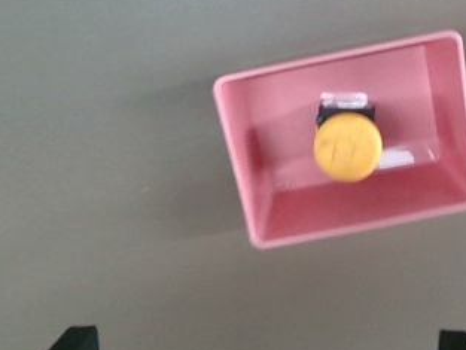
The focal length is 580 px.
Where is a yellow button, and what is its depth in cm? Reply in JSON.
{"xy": [346, 139], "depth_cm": 32.6}
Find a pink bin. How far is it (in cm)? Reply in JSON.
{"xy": [413, 79], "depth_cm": 40.1}
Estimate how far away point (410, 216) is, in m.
0.357
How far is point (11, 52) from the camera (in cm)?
39.2
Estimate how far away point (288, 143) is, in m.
0.411
